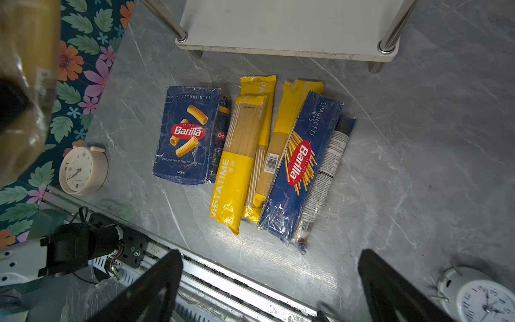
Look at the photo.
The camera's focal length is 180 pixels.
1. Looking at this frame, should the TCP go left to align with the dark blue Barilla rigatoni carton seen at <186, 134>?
Yes
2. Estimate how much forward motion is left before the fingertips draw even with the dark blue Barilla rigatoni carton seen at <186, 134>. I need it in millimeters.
324mm
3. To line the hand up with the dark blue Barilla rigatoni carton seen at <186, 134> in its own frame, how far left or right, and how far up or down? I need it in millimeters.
Left: 183mm and down: 55mm
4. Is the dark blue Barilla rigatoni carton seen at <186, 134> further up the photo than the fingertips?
Yes
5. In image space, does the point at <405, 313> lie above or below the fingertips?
Below
